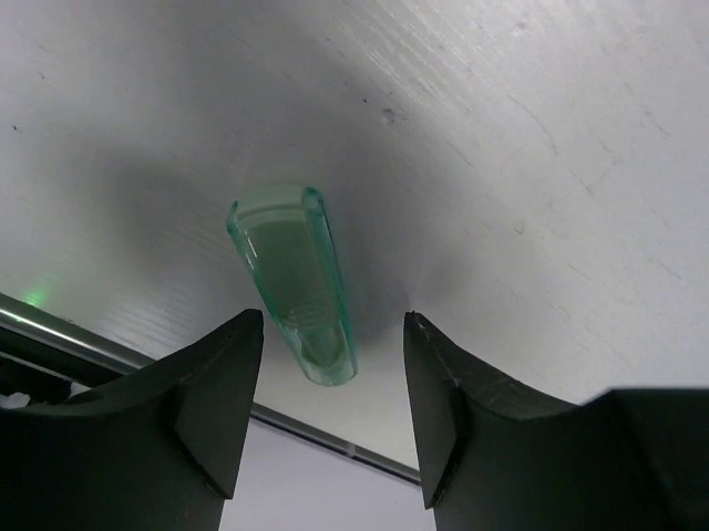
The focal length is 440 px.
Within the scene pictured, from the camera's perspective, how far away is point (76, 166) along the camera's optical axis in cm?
11.8

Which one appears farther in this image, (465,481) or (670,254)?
(670,254)

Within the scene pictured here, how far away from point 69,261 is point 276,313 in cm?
7.0

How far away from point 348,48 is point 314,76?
0.034 feet

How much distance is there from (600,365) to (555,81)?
0.399 ft

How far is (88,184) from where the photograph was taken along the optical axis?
12.2 centimetres

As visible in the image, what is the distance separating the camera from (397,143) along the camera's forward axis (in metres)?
0.11

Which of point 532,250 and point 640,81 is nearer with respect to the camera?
point 640,81

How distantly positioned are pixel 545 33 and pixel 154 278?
131mm

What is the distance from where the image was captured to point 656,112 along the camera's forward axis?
10.7cm

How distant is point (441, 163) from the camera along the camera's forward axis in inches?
4.59

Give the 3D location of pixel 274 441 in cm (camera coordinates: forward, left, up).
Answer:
(21.0, 3.5, -8.4)

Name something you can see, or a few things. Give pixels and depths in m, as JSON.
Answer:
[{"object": "mint-green stick", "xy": [294, 278], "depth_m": 0.131}]

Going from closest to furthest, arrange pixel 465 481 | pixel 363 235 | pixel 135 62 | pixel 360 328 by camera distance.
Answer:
pixel 465 481, pixel 135 62, pixel 363 235, pixel 360 328

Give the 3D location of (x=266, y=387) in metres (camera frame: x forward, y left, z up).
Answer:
(0.185, 0.034, -0.050)

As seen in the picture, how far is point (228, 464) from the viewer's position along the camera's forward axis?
110 millimetres

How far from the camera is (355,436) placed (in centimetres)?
21.1

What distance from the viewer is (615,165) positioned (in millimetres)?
117
